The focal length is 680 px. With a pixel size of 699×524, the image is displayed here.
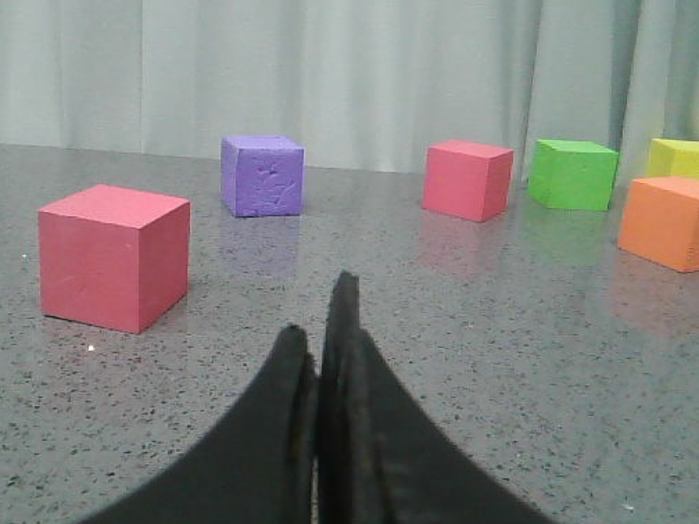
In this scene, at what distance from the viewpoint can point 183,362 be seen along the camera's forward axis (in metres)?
0.34

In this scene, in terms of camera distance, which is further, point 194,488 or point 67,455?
point 67,455

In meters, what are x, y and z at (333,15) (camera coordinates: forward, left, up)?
(0.738, 0.018, 0.272)

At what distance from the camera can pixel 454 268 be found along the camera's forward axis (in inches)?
19.73

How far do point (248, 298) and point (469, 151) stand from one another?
289 mm

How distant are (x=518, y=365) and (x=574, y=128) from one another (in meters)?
0.48

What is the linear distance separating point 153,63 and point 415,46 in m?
0.29

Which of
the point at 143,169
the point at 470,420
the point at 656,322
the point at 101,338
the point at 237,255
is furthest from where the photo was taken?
the point at 143,169

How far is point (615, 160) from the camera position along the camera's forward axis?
26.46 inches

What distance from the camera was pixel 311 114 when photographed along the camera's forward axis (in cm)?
77.2

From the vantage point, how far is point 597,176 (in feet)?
2.22

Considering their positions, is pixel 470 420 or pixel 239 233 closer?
pixel 470 420

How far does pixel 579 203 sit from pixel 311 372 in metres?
0.62

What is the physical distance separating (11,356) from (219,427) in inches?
11.44

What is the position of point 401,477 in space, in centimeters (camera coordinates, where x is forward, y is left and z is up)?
(7.4, -0.5, -2.3)

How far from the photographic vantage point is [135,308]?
36.1 centimetres

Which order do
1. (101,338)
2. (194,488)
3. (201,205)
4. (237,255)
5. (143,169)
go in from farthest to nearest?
1. (143,169)
2. (201,205)
3. (237,255)
4. (101,338)
5. (194,488)

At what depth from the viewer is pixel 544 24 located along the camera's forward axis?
723 mm

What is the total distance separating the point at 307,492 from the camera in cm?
9.0

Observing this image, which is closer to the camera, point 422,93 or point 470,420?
point 470,420

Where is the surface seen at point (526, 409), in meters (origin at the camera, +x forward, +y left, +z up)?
(0.329, -0.083, -0.069)

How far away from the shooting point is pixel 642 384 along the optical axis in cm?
36.3

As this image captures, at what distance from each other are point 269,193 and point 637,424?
34.9cm
